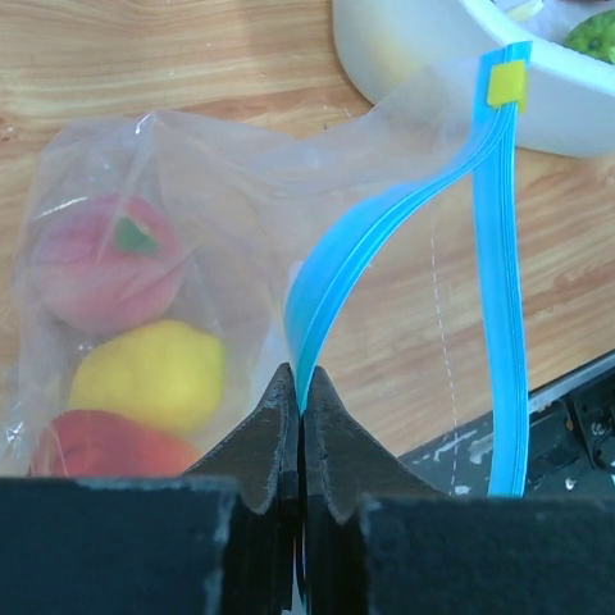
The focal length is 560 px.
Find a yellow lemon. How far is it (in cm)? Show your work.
Position in the image: (151, 374)
Edges: (87, 356), (223, 387)
Span in pixels = √((223 − 87)² + (387 − 356)²) = 139 px
Real span ≈ 7.1 cm
Distance = focal length × real span / span in pixels = 560 × 7.1 / 139 = 28.6 cm
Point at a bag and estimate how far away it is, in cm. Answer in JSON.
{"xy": [186, 210], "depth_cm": 33.9}
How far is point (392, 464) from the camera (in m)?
0.087
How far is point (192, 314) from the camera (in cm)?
31.2
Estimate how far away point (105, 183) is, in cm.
32.5
